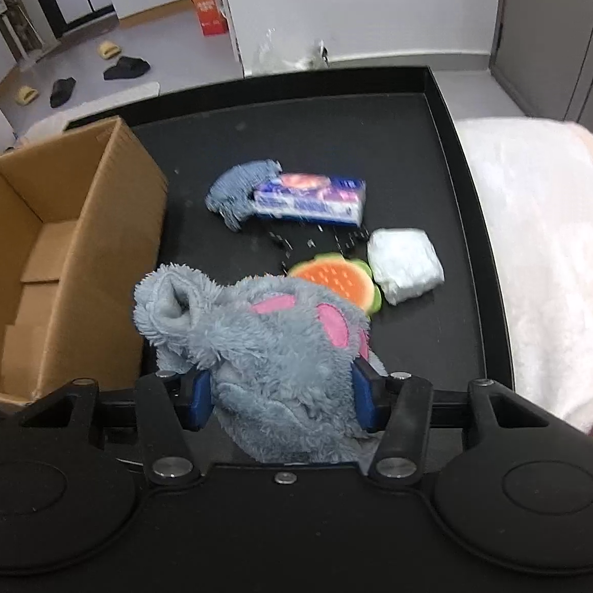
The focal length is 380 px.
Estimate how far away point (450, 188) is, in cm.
26.5
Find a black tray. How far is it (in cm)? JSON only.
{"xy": [449, 133], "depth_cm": 26.5}
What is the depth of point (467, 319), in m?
0.217
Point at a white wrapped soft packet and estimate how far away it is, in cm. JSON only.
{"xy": [404, 263], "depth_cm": 21.5}
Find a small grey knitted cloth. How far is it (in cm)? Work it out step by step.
Location: (237, 186)
Endpoints: (220, 215), (264, 160)
Span in the image = √((264 − 220)² + (215 − 160)²) = 70 px
True span ≈ 5.3 cm
Distance from the camera = focal length × true span / span in the image = 380 × 5.3 / 70 = 28.8 cm
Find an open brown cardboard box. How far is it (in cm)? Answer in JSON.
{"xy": [34, 256], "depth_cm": 28.6}
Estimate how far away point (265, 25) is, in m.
0.951
